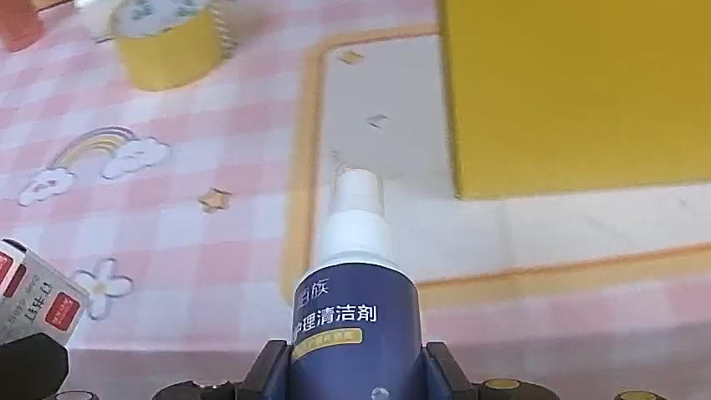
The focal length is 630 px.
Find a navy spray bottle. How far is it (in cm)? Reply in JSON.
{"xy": [355, 363], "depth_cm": 12.7}
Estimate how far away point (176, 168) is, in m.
0.351
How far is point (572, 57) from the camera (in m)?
0.229
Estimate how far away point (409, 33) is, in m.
0.400
